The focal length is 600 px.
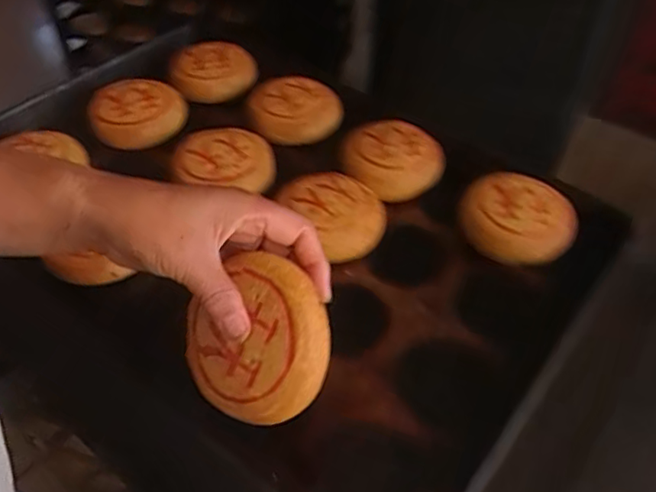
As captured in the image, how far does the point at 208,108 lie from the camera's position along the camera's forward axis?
0.698m

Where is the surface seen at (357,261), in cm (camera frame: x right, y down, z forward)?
(2.6, 1.4, 53.8)

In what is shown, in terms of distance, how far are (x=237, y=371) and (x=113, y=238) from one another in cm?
10.6

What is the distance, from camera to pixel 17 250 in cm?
38.4

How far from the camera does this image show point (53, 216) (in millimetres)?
353

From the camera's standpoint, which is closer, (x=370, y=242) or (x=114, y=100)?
(x=370, y=242)

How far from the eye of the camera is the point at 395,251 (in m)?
0.548

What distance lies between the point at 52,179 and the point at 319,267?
164 mm

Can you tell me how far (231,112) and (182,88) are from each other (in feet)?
0.255

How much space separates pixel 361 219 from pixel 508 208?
13.7 centimetres

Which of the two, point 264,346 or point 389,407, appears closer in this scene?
point 264,346

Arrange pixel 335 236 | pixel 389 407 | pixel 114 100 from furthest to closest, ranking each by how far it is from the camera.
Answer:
pixel 114 100
pixel 335 236
pixel 389 407

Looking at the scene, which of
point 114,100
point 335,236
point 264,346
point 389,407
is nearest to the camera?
point 264,346

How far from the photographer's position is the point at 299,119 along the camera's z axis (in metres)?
0.657

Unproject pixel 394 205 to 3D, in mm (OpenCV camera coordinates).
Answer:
(66, -40, 589)

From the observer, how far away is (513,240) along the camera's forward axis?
528mm

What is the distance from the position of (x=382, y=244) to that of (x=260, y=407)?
24.1 centimetres

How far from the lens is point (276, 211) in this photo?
1.175ft

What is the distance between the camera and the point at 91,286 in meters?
0.509

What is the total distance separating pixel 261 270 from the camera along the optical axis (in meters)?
0.356

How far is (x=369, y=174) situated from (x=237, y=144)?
0.140m

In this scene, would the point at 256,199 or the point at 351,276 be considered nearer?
the point at 256,199

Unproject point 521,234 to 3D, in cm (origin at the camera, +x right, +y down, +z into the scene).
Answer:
(17.3, -1.1, 53.2)
